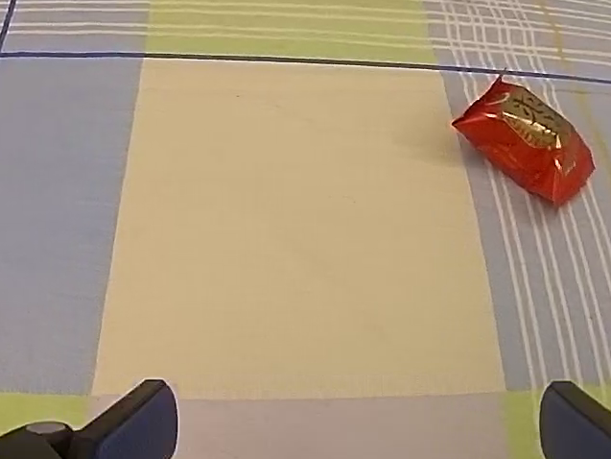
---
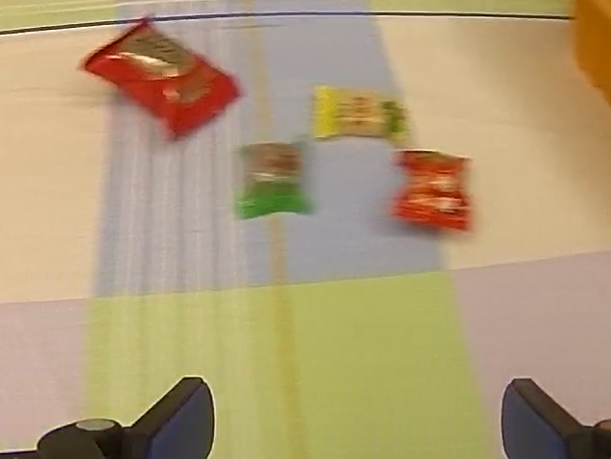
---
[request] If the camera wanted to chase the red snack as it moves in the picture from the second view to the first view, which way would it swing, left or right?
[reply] right
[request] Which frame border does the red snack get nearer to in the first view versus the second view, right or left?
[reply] right
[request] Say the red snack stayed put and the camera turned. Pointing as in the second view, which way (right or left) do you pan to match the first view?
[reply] left
